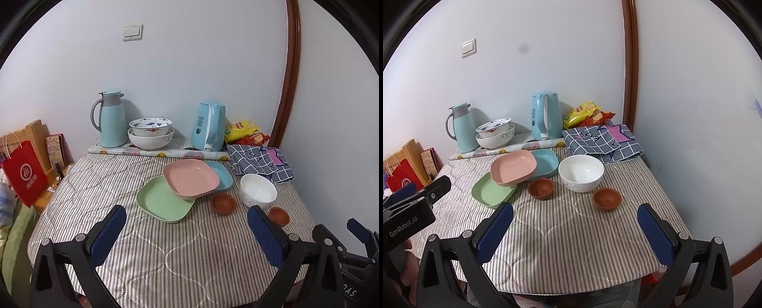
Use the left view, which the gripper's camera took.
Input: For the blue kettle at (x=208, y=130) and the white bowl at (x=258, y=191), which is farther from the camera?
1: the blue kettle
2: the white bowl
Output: 1: the blue kettle
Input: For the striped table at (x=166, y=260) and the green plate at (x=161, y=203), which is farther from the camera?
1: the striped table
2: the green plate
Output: 2: the green plate
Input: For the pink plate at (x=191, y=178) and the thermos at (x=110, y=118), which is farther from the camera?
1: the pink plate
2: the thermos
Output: 2: the thermos
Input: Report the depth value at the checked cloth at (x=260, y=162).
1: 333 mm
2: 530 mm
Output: 2: 530 mm
